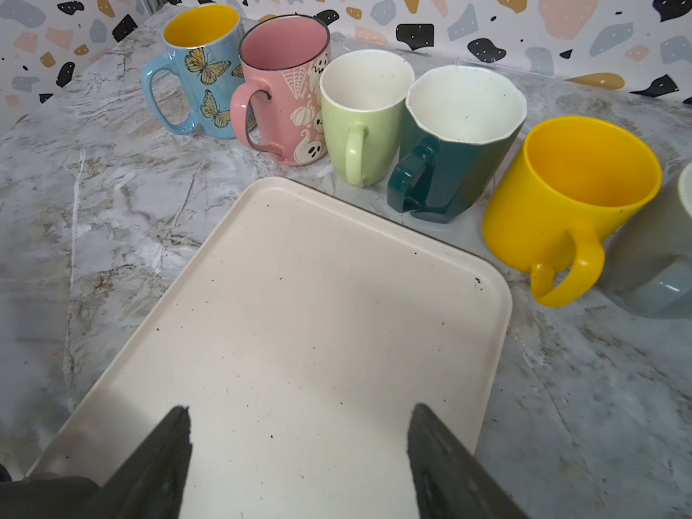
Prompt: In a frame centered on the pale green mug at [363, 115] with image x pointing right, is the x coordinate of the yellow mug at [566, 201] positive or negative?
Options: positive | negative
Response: positive

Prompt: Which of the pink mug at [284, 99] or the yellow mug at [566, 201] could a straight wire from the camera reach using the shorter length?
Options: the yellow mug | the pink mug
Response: the yellow mug

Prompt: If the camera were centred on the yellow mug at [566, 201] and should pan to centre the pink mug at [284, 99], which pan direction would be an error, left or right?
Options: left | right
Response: right

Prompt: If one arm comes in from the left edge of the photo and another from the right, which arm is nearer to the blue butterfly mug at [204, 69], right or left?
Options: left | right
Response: left

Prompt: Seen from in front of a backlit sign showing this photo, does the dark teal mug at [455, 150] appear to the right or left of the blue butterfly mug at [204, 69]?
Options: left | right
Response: right

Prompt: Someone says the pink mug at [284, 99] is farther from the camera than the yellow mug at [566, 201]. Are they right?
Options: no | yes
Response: yes

